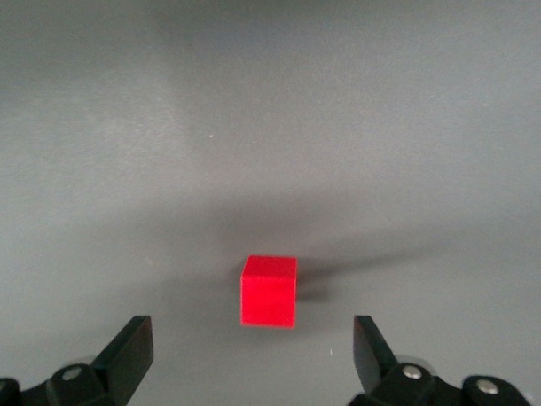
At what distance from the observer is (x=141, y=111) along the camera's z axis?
0.738 ft

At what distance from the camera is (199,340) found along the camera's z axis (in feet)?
0.846

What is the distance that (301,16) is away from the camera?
206 mm

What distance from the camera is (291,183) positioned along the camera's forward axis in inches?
8.99

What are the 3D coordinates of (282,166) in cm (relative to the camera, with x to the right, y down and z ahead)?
(0.8, -2.4, 22.6)

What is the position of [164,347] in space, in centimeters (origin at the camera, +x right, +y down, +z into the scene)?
(-8.2, 11.2, 26.2)

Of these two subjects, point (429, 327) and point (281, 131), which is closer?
point (281, 131)

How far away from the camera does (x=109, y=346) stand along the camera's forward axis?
4.80 inches

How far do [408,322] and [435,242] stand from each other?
0.061 meters

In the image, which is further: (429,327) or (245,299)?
(429,327)

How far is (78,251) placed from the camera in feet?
0.819

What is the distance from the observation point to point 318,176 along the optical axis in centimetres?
22.6

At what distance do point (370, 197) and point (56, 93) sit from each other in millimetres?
219

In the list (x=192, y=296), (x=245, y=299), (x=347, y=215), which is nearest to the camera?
(x=245, y=299)

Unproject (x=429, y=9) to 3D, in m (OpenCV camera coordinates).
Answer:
(0.093, -0.113, 0.200)

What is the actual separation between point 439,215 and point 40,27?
0.285 metres

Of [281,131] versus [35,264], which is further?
[35,264]

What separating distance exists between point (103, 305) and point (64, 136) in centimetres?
12.7

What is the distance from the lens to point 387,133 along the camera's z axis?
217mm

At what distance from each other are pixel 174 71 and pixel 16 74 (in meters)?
0.108

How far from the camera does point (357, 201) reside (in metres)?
0.228

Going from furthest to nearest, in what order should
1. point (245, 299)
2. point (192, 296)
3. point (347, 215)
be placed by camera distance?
1. point (192, 296)
2. point (347, 215)
3. point (245, 299)

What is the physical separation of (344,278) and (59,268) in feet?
0.690
